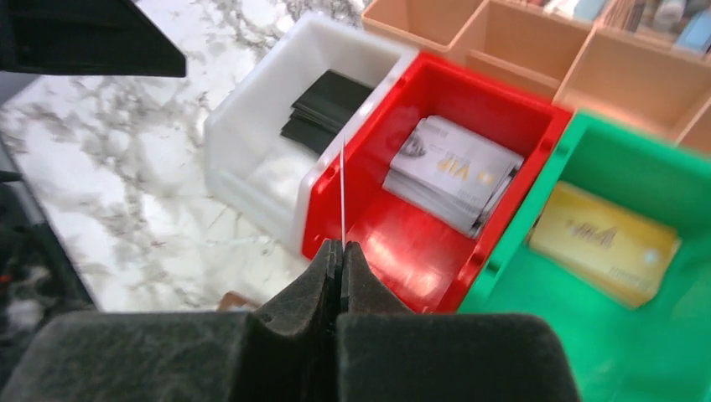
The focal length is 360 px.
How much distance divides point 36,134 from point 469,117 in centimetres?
52.7

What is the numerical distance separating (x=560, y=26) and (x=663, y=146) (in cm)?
10.9

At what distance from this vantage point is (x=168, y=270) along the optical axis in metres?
0.339

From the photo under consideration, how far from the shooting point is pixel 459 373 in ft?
0.099

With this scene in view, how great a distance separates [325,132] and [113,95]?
12.30 inches

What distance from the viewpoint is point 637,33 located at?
1.060 ft

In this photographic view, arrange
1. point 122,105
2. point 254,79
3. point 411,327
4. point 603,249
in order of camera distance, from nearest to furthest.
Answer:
point 411,327, point 603,249, point 254,79, point 122,105

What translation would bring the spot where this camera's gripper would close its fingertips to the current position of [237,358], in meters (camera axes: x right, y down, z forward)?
(-0.005, -0.005, -0.117)

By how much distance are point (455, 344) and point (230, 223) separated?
341 mm

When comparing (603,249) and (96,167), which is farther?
(96,167)

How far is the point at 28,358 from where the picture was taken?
32 millimetres

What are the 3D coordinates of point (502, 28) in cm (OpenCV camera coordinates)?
(11.4, -13.8, 28.4)

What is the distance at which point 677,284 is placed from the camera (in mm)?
238

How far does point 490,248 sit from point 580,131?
0.097 metres

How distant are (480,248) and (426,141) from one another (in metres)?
0.130

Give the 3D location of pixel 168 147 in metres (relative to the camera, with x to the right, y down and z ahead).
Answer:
(-0.211, -0.061, 0.402)

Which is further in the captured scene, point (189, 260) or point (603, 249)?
point (189, 260)

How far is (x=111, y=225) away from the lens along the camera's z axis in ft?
1.231

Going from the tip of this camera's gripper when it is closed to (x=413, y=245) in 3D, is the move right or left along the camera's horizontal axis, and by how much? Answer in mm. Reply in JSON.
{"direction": "right", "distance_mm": 51}

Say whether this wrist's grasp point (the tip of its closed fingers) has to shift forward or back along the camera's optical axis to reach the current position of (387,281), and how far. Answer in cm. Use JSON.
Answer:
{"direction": "forward", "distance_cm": 14.3}

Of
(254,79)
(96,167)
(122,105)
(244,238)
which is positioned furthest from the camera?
(122,105)

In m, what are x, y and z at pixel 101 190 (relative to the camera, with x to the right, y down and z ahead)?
(-0.284, -0.014, 0.398)

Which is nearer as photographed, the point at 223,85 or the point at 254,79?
the point at 254,79

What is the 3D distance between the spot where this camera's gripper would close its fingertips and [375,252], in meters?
0.158

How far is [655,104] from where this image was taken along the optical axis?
254 mm

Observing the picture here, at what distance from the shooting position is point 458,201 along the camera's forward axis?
28.9 cm

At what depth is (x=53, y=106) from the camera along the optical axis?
1.558 ft
